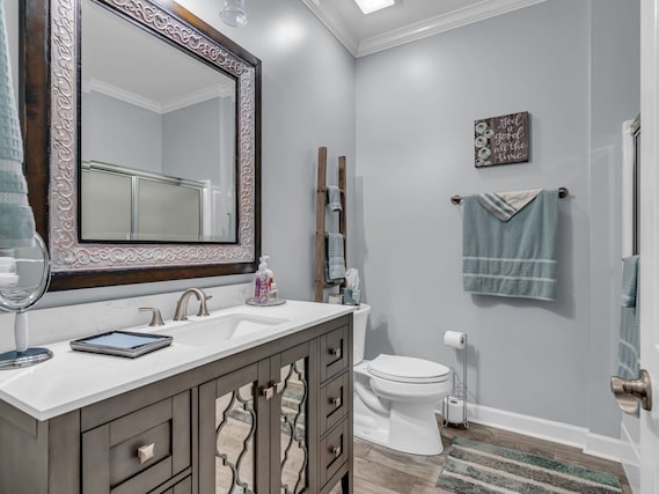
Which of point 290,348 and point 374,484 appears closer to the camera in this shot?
point 290,348

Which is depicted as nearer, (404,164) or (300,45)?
(300,45)

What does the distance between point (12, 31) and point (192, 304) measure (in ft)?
3.24

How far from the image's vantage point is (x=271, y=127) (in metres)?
1.99

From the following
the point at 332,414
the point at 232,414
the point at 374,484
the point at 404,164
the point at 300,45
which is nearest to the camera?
the point at 232,414

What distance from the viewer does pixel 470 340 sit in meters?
2.48

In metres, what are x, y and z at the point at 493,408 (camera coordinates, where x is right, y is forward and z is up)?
(1.04, 2.41, -1.02)

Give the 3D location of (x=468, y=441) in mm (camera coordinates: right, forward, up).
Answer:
(801, 2202, -1122)

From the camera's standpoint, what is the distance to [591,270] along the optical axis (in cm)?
211

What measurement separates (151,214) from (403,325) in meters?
1.90

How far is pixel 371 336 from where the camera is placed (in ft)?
9.36

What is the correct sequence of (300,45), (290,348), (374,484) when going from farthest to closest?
(300,45) > (374,484) > (290,348)

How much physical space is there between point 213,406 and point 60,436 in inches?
14.0

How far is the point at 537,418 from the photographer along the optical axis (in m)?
2.29

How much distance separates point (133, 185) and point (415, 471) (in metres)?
1.84

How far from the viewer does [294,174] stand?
2.16 metres

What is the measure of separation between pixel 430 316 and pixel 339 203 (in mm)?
994

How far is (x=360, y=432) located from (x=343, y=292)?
0.83 metres

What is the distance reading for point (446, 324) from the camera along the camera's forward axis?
2.55 metres

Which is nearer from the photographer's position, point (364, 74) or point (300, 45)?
point (300, 45)

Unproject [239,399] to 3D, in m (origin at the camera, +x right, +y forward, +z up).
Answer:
(-0.25, 1.05, -0.42)

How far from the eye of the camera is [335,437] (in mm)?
1532

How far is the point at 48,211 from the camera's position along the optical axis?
1.07 meters
